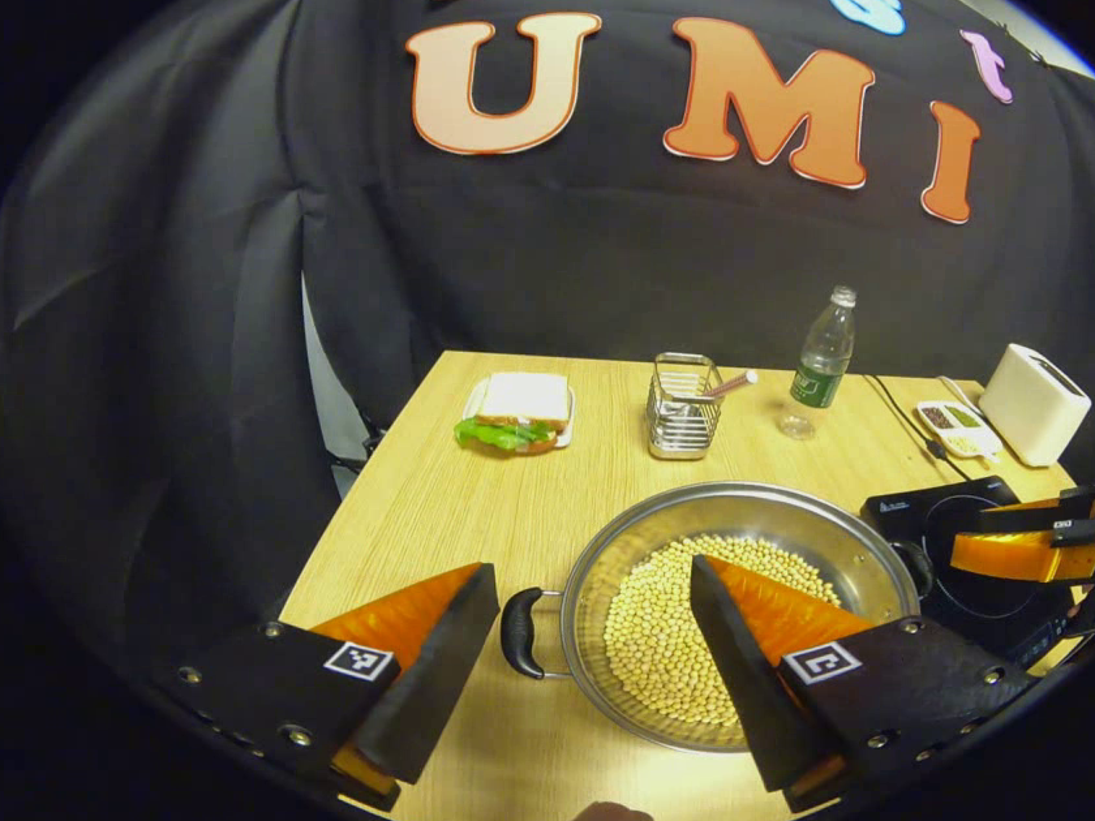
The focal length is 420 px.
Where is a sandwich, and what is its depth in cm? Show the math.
Pixel: (520, 417)
Edges: (473, 413), (571, 413)
Span in pixels = 571 - 473 = 98 px
Real span ≈ 10.7 cm
Distance = focal length * real span / span in pixels = 420 * 10.7 / 98 = 45.9 cm
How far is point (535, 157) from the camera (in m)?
0.580
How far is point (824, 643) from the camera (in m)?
0.071
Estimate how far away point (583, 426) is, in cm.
50.4
